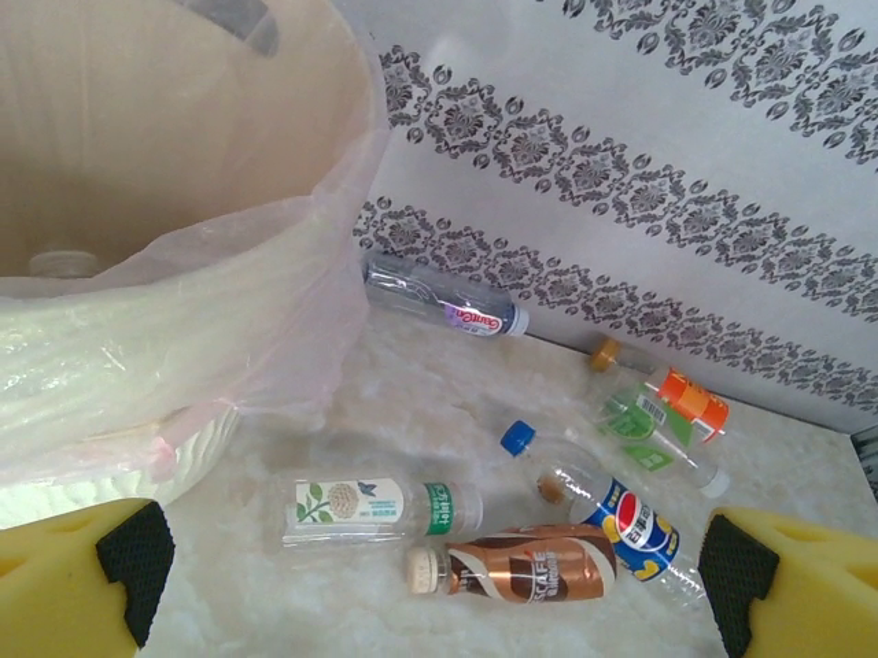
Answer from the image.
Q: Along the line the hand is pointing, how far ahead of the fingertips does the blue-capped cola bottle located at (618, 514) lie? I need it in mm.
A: 278
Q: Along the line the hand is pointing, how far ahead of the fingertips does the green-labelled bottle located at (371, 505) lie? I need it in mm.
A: 220
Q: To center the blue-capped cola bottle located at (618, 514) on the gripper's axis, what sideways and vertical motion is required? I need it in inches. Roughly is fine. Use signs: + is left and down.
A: [-6, 11]
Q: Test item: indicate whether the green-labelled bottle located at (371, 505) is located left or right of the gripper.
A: left
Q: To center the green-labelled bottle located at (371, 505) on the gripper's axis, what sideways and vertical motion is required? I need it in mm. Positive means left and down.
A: [44, 205]
